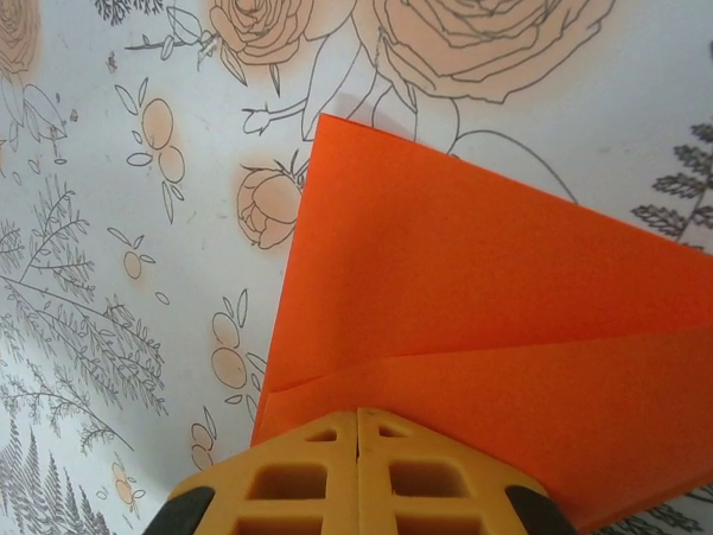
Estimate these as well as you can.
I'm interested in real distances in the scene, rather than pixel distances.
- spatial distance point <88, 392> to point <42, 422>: 6.0 centimeters
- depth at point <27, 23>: 13.3 centimeters
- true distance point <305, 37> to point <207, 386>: 8.9 centimeters
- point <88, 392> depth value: 16.9 centimeters
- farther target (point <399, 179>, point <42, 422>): point <42, 422>
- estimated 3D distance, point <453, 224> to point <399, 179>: 1.2 centimeters
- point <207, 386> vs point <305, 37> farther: point <207, 386>
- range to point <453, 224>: 7.3 centimeters
